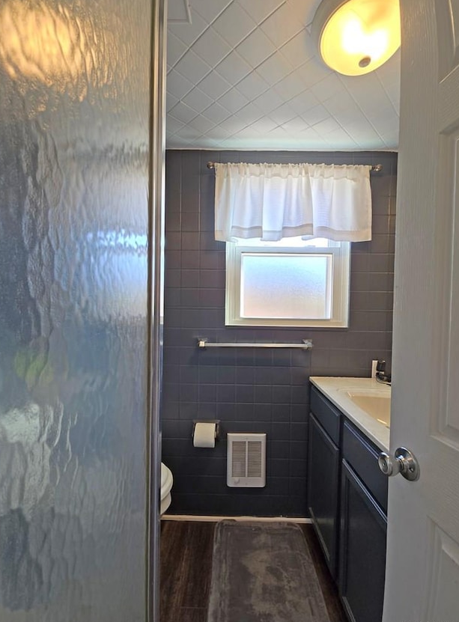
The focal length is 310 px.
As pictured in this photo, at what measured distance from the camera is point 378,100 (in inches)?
57.1

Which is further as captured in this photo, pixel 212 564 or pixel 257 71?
pixel 212 564

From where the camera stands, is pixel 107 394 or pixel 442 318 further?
pixel 442 318

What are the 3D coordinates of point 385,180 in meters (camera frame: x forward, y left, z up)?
(1.92, -0.97, 0.81)

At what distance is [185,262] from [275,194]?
69cm

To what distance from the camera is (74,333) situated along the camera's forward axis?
331mm

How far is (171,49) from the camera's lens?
120 cm

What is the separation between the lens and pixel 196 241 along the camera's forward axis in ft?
6.43

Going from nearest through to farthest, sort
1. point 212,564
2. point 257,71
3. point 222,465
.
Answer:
point 257,71 < point 212,564 < point 222,465

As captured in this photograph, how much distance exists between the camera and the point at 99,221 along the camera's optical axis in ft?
1.24

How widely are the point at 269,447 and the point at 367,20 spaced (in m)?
2.03

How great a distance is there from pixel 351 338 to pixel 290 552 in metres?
1.23

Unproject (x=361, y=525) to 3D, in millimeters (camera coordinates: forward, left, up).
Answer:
(1132, -480, -781)

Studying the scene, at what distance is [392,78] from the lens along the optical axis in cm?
131

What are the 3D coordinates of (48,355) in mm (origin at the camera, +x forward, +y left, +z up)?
(287, 168, -41)

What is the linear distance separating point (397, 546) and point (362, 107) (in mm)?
1746

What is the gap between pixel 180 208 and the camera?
196 centimetres

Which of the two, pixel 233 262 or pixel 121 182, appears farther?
pixel 233 262

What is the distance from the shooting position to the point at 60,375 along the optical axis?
30 cm

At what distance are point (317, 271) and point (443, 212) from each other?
1.42 meters

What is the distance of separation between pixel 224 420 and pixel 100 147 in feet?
5.98

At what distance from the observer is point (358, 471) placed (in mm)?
1169

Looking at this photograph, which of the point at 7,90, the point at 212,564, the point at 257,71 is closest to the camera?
the point at 7,90
